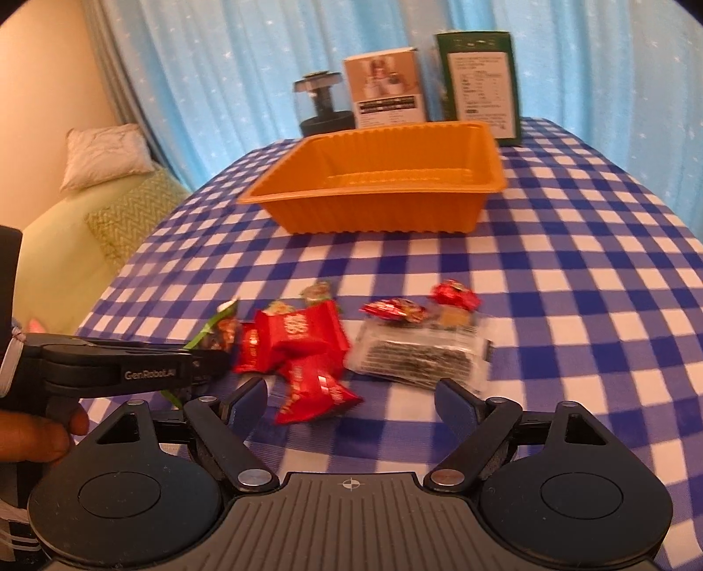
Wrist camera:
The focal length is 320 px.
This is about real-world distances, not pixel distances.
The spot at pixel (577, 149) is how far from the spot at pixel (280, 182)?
~49.1 cm
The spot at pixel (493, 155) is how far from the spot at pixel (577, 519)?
~32.8 cm
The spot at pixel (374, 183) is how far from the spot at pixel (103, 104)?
~169.8 cm
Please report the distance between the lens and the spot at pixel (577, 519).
Roughly 3.7 cm from the viewpoint.
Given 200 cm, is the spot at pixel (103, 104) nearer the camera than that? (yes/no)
yes
